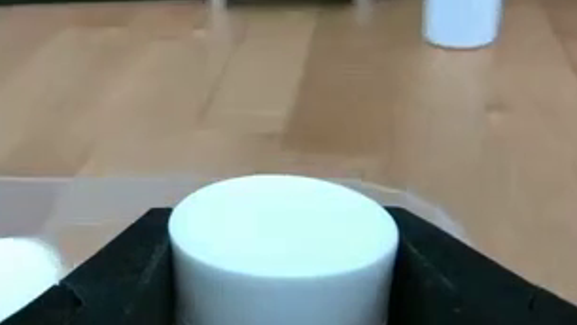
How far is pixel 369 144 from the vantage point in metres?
0.296

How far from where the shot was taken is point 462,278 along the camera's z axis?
0.262 ft

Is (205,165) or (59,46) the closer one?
(205,165)

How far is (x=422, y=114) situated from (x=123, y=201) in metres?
0.153

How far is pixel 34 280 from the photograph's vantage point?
125 millimetres

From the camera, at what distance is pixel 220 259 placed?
8.8 centimetres

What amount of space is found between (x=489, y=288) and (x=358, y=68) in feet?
0.961

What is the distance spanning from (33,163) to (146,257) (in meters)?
0.241

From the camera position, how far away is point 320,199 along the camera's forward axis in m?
0.105

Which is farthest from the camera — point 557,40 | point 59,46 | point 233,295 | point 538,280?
point 59,46

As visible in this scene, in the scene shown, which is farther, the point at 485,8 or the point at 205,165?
the point at 485,8

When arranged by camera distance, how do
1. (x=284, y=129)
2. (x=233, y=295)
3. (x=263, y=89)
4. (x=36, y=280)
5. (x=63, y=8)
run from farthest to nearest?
(x=63, y=8) > (x=263, y=89) > (x=284, y=129) > (x=36, y=280) > (x=233, y=295)

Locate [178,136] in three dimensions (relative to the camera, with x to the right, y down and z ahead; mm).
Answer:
(-57, -13, 310)

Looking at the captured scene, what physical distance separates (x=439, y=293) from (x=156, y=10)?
42.2cm

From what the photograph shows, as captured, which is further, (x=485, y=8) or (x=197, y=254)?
(x=485, y=8)

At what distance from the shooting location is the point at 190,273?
0.294 ft

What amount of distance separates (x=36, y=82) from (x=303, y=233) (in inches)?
12.86

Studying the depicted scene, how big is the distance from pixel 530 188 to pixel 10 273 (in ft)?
0.688

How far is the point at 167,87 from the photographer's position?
1.163 feet

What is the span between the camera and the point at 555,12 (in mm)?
408

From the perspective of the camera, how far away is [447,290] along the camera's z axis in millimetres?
77

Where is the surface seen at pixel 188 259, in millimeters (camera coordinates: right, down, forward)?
(-15, 14, 89)

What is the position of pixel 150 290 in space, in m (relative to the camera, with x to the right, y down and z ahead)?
(-0.018, 0.017, 0.079)
